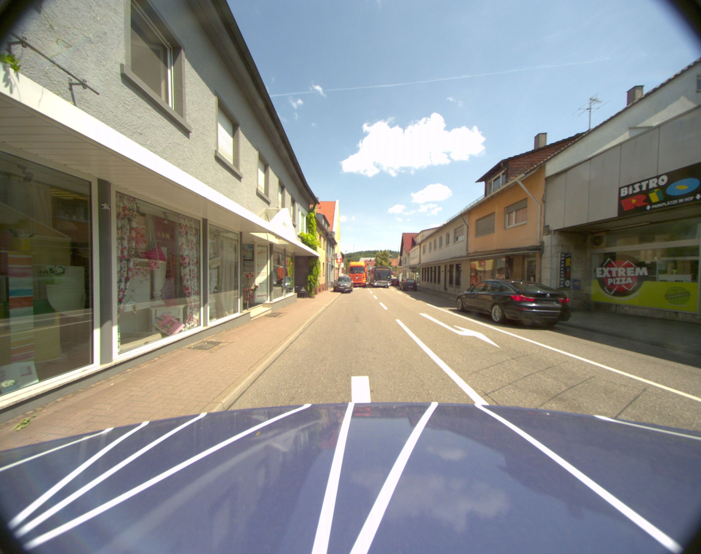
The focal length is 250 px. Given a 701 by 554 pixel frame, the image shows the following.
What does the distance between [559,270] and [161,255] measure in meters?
14.4

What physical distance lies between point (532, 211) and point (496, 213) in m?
3.21

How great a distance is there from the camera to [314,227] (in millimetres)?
17729

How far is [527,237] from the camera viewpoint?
1264 centimetres

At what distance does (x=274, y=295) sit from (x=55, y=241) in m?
12.2

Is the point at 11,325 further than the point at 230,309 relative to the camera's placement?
No

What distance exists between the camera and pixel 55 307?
3.06 meters

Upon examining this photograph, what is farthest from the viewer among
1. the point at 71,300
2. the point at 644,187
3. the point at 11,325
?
the point at 644,187

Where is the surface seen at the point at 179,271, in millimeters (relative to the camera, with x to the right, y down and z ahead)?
(-4123, -196, 5884)

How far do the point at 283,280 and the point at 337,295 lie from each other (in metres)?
8.53

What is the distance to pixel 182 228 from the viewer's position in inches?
199

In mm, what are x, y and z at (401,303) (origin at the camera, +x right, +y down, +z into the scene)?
(2964, 1453, 14796)

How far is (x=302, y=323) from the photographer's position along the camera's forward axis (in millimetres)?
8594

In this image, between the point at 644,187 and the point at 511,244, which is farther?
the point at 511,244

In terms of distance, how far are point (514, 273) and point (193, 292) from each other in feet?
60.2

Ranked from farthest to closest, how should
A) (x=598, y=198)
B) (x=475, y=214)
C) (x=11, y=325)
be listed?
(x=475, y=214), (x=598, y=198), (x=11, y=325)

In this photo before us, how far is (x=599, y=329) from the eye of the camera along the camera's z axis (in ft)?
26.0

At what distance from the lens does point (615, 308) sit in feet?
32.1

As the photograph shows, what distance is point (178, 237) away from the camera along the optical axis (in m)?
5.94

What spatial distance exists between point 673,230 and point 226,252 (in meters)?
15.4

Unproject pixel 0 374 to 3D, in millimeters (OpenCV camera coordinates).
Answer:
(-3770, 1011, 2639)

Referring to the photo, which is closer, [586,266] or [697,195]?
[697,195]

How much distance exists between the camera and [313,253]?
1470cm
